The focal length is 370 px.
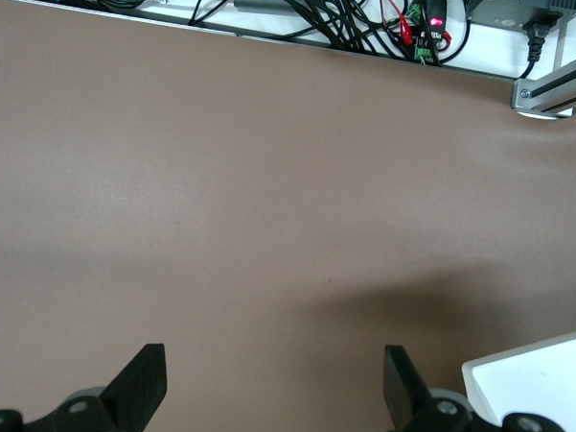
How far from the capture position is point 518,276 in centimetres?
49.2

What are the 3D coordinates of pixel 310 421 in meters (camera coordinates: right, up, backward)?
(0.029, -0.272, -0.481)

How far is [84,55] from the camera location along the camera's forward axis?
47.5 centimetres

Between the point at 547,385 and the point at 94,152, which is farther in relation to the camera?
the point at 94,152

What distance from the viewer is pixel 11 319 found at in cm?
46.9

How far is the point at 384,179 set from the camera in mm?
486

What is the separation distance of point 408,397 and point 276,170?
390mm

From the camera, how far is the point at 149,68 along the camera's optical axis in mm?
478

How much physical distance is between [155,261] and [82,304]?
10.7 centimetres

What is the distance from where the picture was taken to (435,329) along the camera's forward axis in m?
0.487

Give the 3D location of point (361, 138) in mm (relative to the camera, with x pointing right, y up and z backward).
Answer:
(97, 101, -486)

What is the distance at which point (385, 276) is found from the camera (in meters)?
0.485

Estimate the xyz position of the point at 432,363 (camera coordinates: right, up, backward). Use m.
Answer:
(0.195, -0.198, -0.487)

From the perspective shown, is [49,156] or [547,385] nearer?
[547,385]

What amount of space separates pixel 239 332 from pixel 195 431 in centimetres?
14.2

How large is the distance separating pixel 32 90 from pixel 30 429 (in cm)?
49.4

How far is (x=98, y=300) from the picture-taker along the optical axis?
473 millimetres

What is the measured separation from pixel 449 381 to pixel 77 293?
0.501 meters

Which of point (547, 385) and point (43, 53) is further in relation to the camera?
point (43, 53)

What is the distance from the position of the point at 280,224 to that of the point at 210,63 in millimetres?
223

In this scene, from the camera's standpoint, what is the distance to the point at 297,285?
0.482 meters
